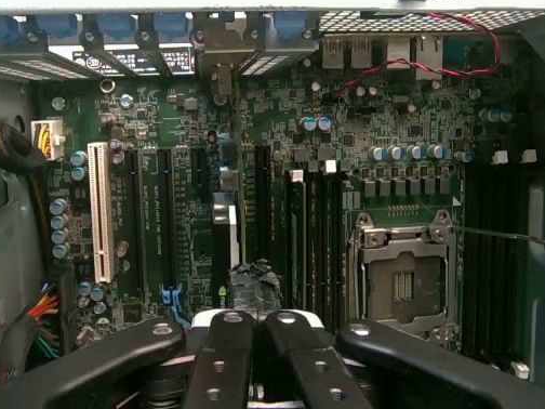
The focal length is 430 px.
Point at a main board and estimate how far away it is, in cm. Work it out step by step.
Location: (317, 182)
Opposite edges: (50, 194), (464, 201)
Apparent size = √((464 - 50)² + (201 - 194)²) = 414 px
True size ≈ 27.3 cm
Depth = focal length × true size / apparent size = 430 × 27.3 / 414 = 28.4 cm
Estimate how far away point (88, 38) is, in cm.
15.6
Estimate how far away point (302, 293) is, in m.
0.280
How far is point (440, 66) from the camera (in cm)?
24.9
